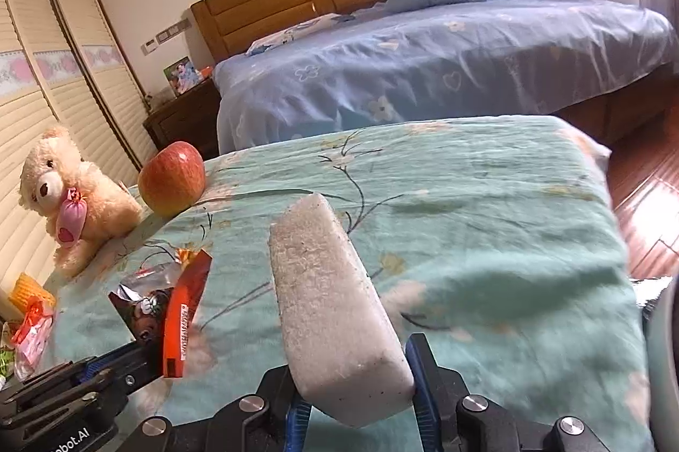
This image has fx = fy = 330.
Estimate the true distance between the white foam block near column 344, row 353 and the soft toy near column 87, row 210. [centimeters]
49.1 centimeters
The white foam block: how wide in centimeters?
2.8 centimeters
